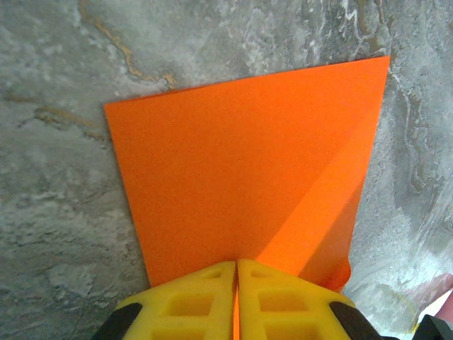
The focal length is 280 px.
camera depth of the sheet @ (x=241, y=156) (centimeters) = 7.6
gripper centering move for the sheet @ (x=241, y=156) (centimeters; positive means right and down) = 0.2, -4.2
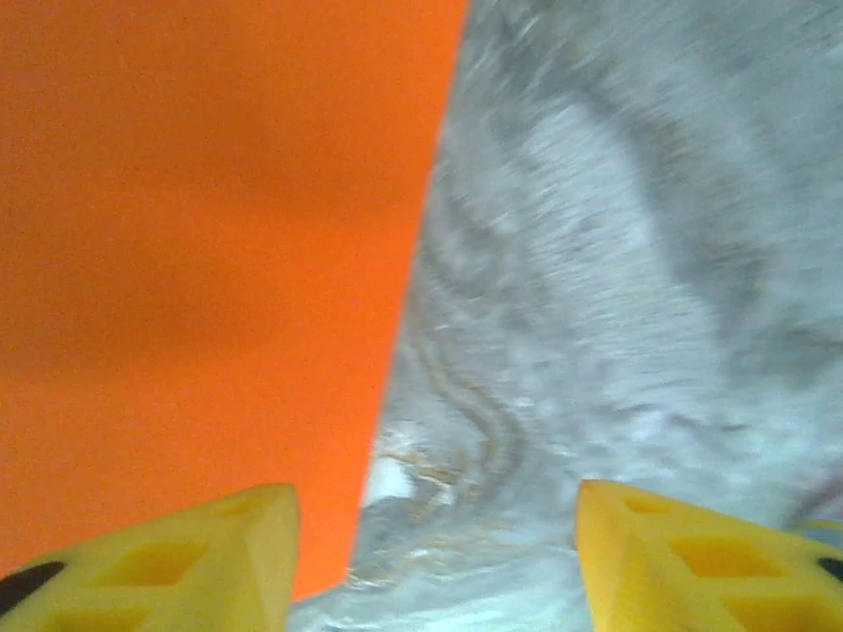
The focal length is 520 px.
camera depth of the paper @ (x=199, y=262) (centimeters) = 12.2
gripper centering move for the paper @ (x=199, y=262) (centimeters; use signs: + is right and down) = -5.6, -3.1
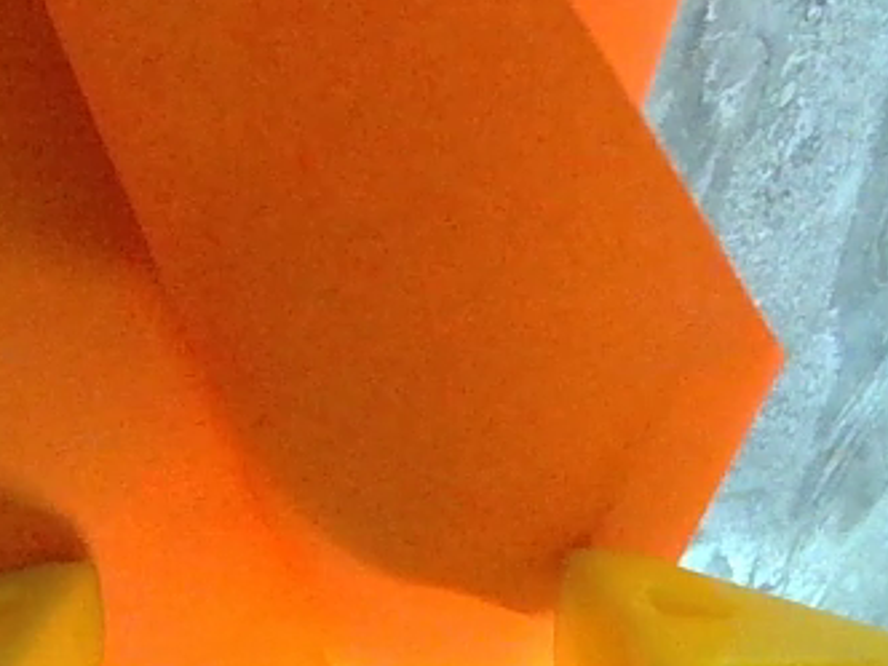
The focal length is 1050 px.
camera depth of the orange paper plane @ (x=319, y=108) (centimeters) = 7.2
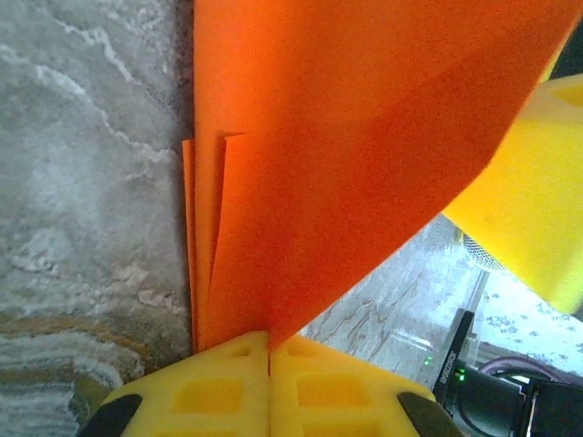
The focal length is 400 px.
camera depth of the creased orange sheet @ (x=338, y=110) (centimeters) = 7.3
